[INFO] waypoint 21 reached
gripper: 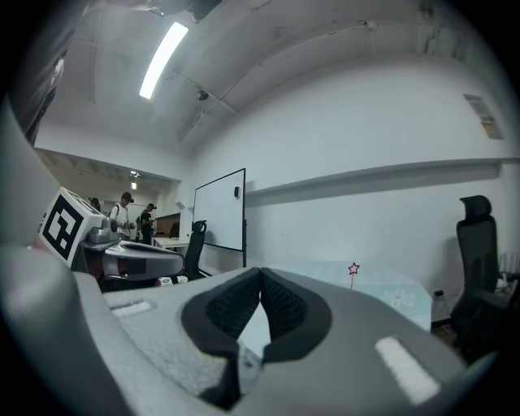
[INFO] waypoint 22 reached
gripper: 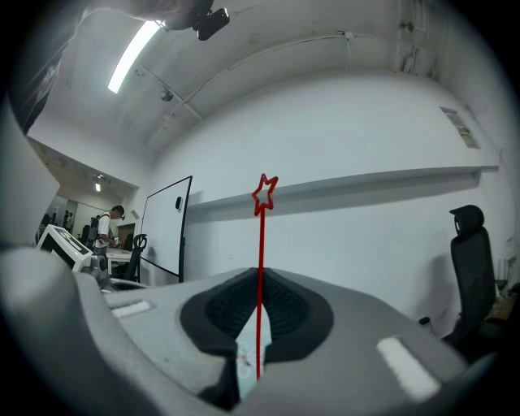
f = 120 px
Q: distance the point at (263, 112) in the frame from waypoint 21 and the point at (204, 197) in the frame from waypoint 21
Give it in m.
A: Roughly 1.56 meters.
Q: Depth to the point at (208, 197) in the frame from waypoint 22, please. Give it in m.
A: 1.10 meters.
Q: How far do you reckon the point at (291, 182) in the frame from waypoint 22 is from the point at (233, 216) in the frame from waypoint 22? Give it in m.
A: It's about 0.61 meters.
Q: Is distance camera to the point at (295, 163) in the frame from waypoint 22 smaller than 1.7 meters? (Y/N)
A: Y.
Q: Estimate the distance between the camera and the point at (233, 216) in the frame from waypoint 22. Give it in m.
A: It's 1.12 meters away.
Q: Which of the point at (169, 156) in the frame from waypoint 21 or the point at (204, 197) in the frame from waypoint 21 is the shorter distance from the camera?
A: That's the point at (204, 197) in the frame from waypoint 21.
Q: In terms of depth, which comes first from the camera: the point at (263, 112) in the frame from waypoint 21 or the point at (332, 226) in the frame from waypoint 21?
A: The point at (332, 226) in the frame from waypoint 21 is closer to the camera.
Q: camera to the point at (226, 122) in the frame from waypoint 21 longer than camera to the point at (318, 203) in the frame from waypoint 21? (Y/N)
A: Y.
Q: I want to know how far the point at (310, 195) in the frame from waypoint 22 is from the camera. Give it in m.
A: Approximately 0.88 meters.
